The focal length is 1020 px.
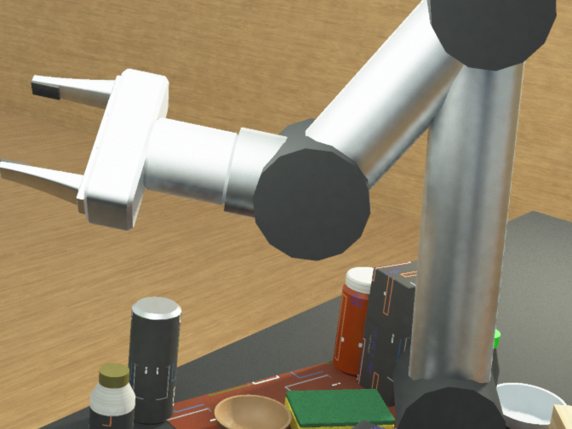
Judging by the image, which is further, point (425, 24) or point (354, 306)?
point (354, 306)

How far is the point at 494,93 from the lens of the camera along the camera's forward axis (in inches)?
31.15

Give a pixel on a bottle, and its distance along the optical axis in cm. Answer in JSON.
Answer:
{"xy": [112, 399], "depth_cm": 102.5}

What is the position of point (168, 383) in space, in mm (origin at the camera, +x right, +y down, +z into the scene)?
(-128, 184, 1116)

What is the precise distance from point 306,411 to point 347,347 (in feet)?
0.501

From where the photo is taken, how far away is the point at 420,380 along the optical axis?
885 mm

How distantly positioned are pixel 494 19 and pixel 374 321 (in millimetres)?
544

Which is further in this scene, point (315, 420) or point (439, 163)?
point (315, 420)

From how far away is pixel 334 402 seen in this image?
1161 mm

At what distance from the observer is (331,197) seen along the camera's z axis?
812mm

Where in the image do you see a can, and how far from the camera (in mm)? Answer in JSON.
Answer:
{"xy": [154, 357], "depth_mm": 1096}

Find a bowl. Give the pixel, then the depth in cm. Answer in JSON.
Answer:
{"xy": [527, 405], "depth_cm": 123.9}

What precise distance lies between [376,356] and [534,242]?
0.721 metres

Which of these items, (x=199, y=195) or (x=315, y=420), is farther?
(x=315, y=420)

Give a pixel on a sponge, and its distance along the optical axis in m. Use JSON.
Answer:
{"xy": [337, 408], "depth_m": 1.147}

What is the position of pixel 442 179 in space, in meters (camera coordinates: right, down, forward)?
(0.127, -0.029, 0.825)

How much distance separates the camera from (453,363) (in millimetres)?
867

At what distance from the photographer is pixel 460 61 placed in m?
0.769

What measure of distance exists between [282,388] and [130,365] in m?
0.210

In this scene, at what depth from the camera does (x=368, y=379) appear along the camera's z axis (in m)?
1.246

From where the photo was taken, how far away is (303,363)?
51.35 inches
